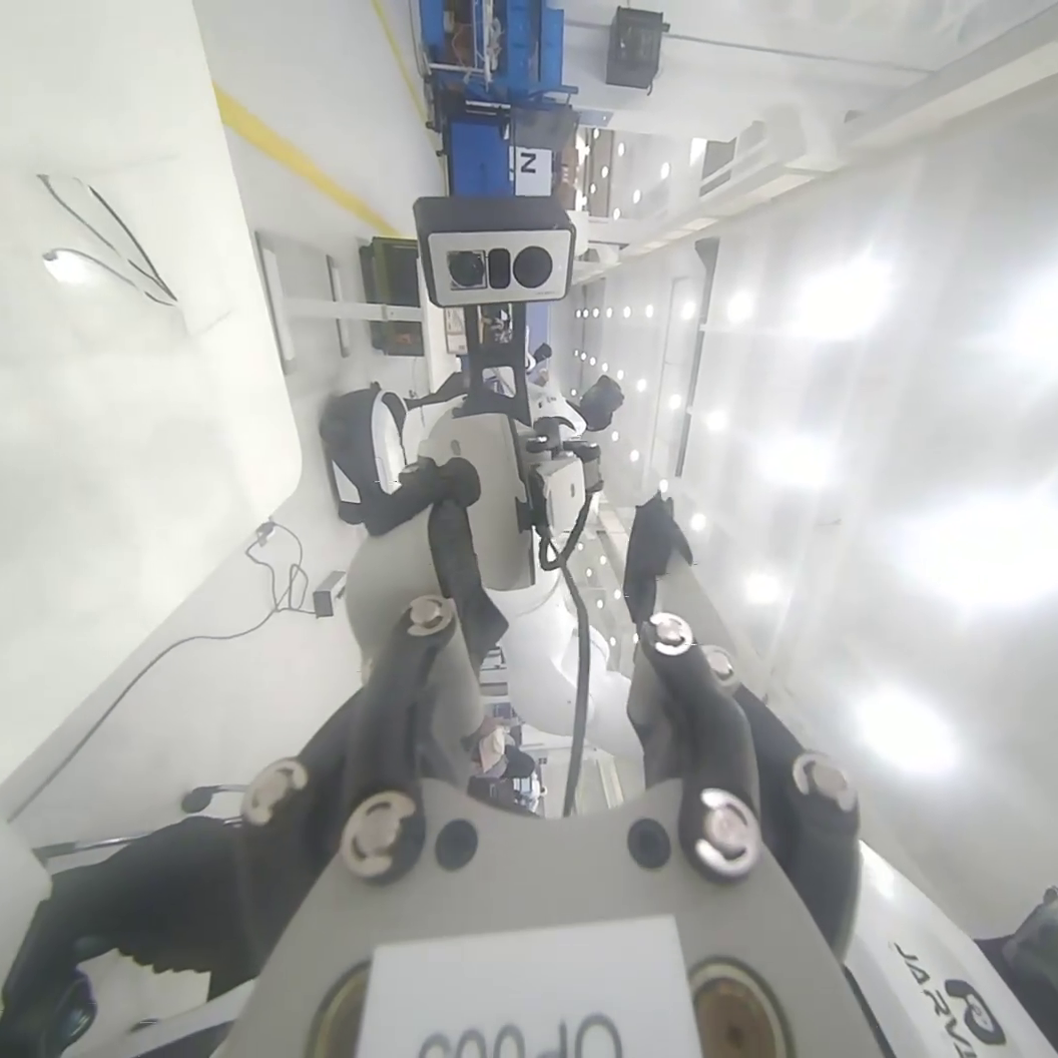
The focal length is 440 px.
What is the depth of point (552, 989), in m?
0.05
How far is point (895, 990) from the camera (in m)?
0.31
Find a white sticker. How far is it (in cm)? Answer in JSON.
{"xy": [520, 987], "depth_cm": 4.6}
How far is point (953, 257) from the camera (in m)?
3.96
